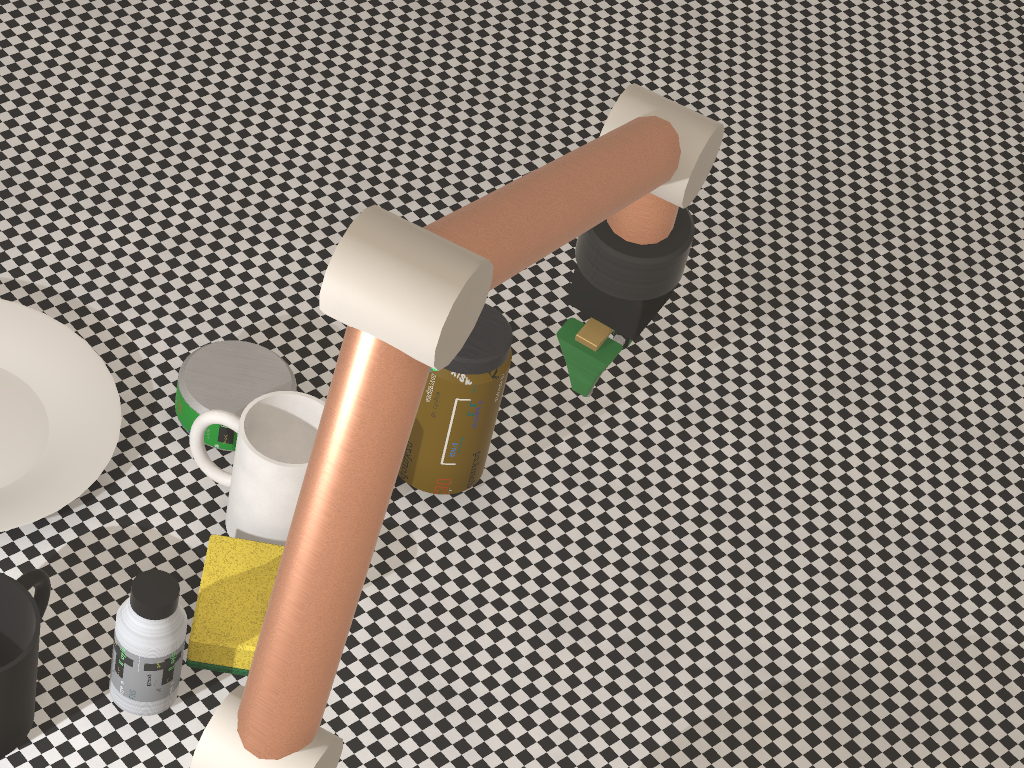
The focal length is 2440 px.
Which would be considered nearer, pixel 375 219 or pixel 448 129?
pixel 375 219

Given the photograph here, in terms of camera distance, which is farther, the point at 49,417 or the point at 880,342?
the point at 880,342

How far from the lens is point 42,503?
1659mm

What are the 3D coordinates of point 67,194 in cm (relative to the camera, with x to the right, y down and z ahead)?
(-34.6, -14.7, 190.2)

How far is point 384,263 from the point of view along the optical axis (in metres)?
1.159

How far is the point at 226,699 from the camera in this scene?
134.8cm

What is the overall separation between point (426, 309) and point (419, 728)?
1.712 ft

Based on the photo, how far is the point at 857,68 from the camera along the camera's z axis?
86.73 inches

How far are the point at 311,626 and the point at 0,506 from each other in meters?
0.453

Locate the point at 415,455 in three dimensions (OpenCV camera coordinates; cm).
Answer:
(-6.8, 5.0, 172.4)

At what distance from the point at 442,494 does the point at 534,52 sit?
0.541 metres

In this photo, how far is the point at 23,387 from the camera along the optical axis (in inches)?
68.78

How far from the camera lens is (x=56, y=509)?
5.419ft

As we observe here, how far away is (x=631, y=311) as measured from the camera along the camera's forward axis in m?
1.641

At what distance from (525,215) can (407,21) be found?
88.4 centimetres

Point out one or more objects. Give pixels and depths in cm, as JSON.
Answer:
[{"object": "can", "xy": [227, 384], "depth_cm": 174.2}, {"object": "bottle", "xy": [148, 645], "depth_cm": 152.2}]

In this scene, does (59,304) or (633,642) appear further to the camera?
(59,304)

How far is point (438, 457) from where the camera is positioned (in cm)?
171.7
